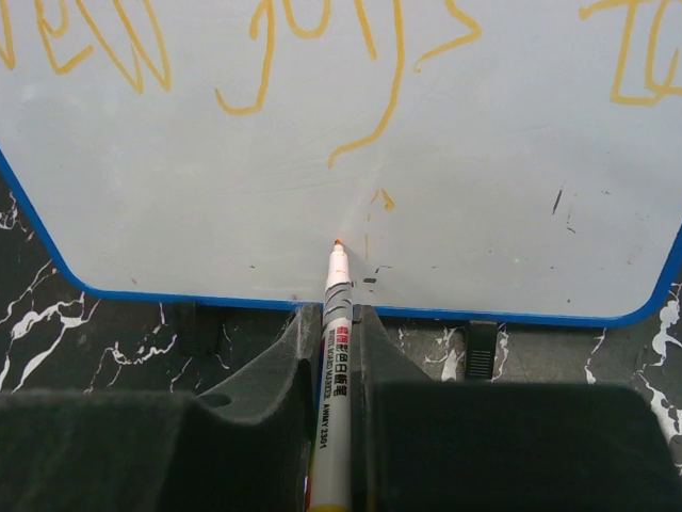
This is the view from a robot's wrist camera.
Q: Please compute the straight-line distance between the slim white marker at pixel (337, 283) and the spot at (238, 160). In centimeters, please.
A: 7cm
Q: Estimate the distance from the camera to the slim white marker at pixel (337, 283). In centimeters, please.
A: 17cm
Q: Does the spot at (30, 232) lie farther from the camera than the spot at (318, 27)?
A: yes
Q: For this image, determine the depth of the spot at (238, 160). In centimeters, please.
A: 19cm
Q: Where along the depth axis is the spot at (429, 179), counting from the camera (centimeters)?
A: 18cm
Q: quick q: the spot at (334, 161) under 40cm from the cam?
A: yes
